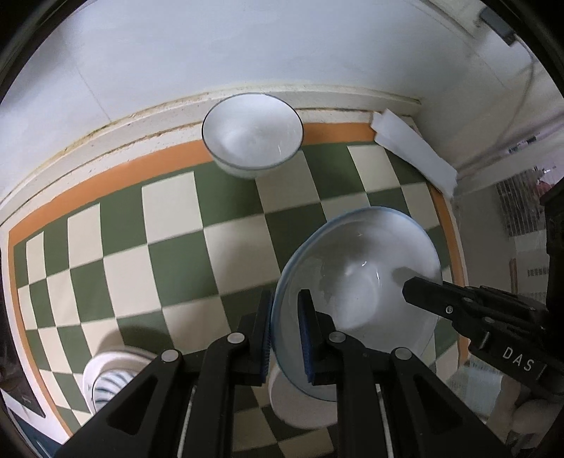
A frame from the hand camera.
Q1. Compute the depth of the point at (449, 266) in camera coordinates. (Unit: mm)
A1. 313 millimeters, roughly.

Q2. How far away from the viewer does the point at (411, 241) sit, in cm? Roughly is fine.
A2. The camera is 13 centimeters from the point at (411, 241).

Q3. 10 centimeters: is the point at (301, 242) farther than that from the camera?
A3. yes

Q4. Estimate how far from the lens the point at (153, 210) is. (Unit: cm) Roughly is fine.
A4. Estimated at 24 centimeters.

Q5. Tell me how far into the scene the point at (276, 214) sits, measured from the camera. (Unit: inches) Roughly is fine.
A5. 11 inches or so.

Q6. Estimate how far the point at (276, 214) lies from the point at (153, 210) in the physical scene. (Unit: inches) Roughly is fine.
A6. About 6 inches, straight-line.

